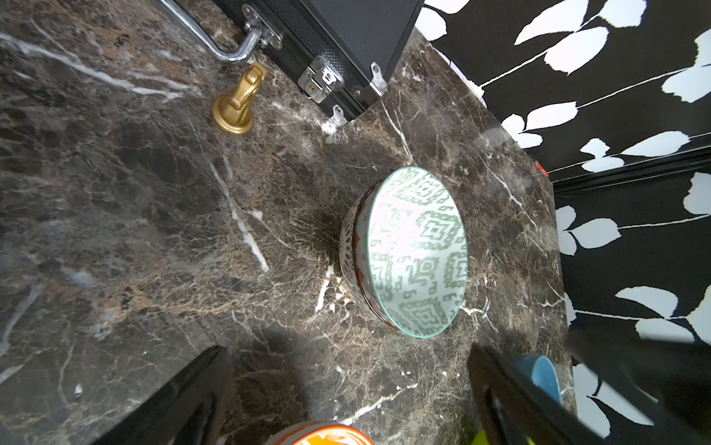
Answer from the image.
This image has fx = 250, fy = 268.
Measure the gap from the fingertips to the small gold chess knight at pixel (233, 116). (Unit: mm) 158 millimetres
Should you shift left or right to be lined up with the pale patterned bowl at pixel (403, 255)? right
Project the fingertip-to-pale patterned bowl at pixel (403, 255) vector onto the approach axis: how long is it in mm? 132 millimetres
